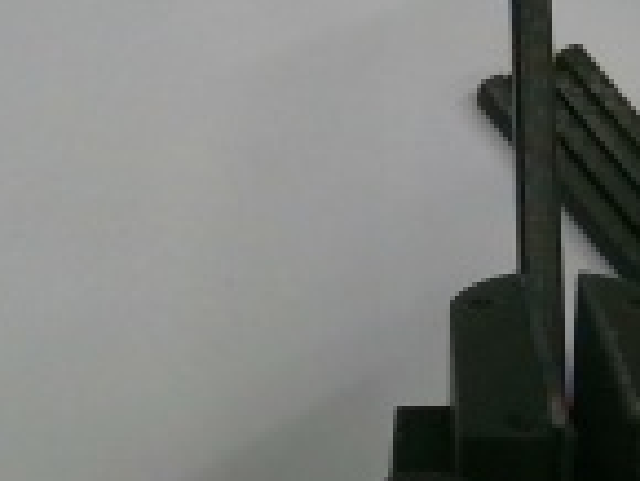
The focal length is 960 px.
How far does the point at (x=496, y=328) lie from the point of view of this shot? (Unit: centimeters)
approx. 9.2 cm

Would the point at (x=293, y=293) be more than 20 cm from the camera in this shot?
no

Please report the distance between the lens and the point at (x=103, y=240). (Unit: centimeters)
approx. 17.5 cm

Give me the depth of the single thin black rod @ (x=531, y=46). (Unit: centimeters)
approx. 12.1 cm

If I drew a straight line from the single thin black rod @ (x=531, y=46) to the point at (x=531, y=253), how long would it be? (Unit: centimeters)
approx. 3.2 cm

